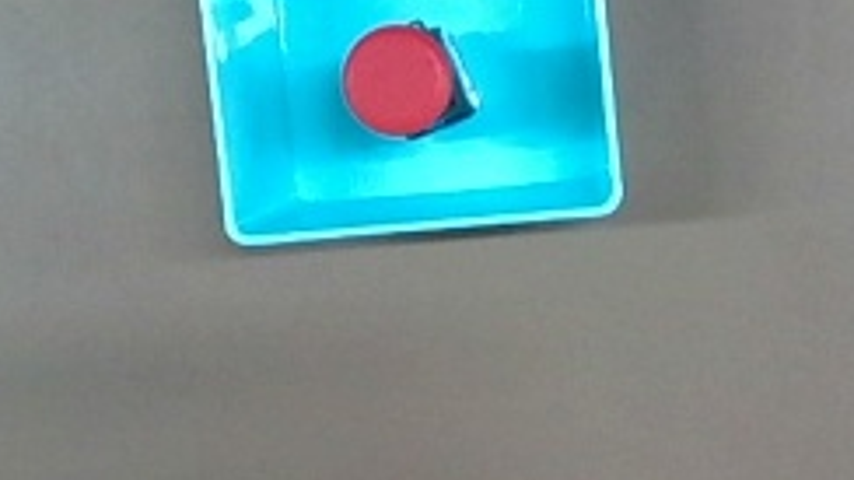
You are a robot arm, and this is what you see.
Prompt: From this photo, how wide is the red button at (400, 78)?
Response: around 4.1 centimeters

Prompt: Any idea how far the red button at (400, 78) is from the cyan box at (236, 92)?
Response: around 7.6 centimeters

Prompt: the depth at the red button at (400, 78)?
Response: around 47.6 centimeters

